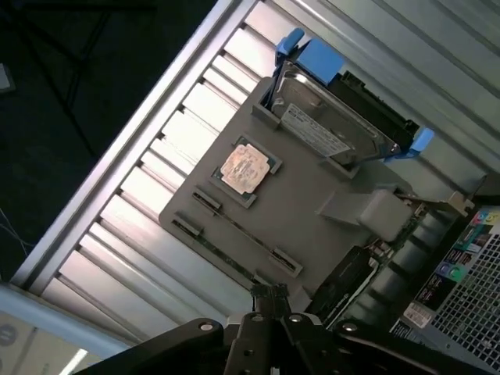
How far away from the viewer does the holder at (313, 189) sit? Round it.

35 centimetres

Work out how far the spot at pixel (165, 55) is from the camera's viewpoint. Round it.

116 centimetres

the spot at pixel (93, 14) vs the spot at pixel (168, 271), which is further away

The spot at pixel (93, 14)

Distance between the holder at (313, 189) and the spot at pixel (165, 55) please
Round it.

103 centimetres

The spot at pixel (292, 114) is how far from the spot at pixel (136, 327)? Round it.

29 centimetres

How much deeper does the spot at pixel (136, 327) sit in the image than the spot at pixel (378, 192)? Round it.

14 centimetres

